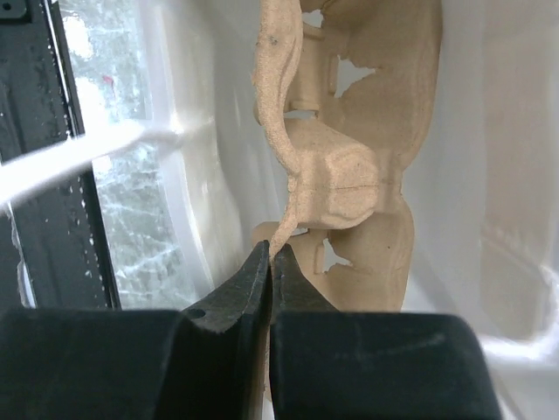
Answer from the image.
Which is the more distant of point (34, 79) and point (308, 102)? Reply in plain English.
The farther one is point (34, 79).
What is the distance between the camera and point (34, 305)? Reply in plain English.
That's 12.9 inches.
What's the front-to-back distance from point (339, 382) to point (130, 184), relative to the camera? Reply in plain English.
It's 12.7 inches farther away.
